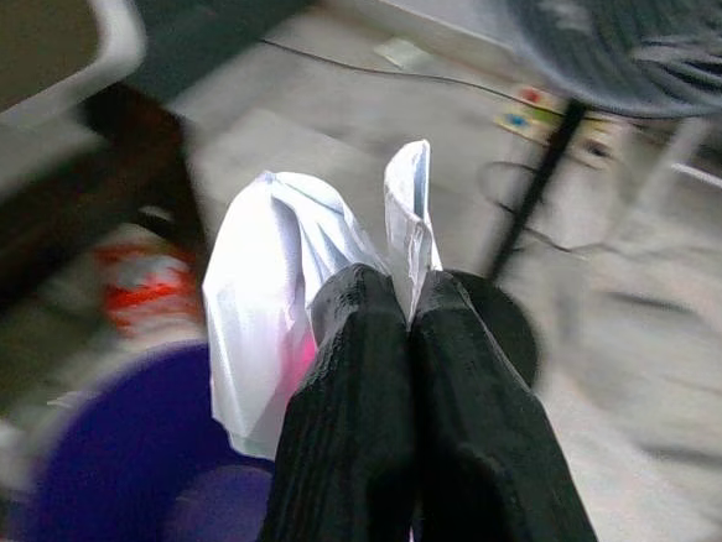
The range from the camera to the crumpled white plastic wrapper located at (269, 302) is 0.11 m.
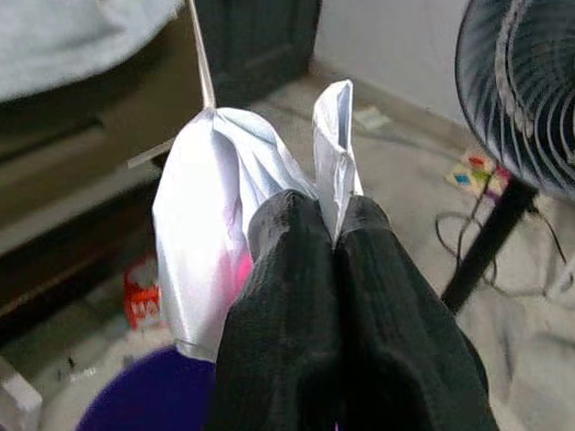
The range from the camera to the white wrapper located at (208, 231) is 0.12 m.
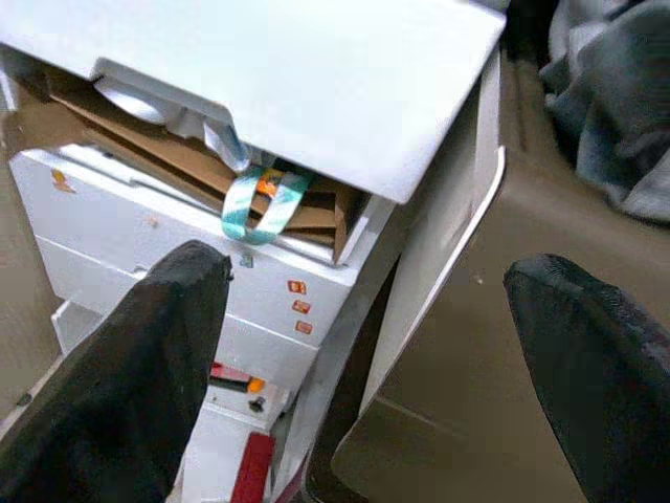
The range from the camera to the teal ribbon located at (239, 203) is 0.40 m.
